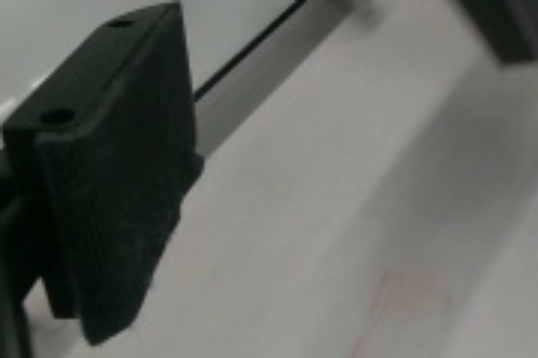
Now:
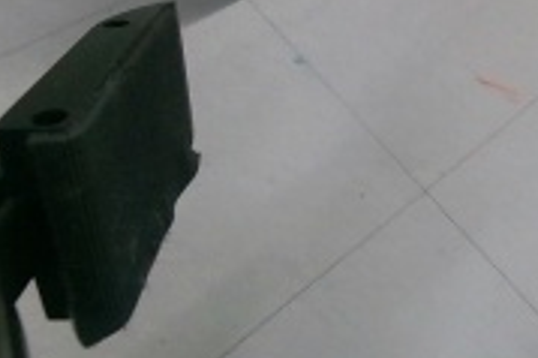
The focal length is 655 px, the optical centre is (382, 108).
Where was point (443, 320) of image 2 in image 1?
out of view
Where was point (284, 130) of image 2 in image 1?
out of view
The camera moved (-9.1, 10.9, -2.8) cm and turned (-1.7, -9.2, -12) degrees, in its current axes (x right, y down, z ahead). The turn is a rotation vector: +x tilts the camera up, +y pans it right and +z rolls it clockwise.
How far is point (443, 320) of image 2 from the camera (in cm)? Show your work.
Same point in image 1: out of view, so can't triangulate
Estimated depth ~ 15.3 cm
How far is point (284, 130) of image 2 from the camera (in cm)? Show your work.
Same point in image 1: out of view, so can't triangulate
Estimated depth ~ 17.0 cm
